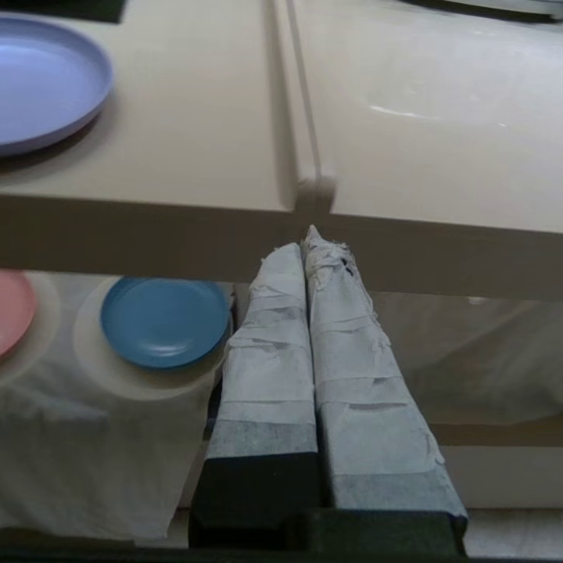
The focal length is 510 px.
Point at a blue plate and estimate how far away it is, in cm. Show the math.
Pixel: (164, 315)
Opposite edges: (100, 321), (225, 325)
Span in pixels = sqrt((225 - 100)^2 + (325 - 321)^2) = 125 px
Physical span ≈ 19.2 cm
Depth = focal length * physical span / span in pixels = 510 * 19.2 / 125 = 78.3 cm
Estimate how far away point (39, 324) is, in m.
0.760
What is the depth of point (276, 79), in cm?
50.0
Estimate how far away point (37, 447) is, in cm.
75.2
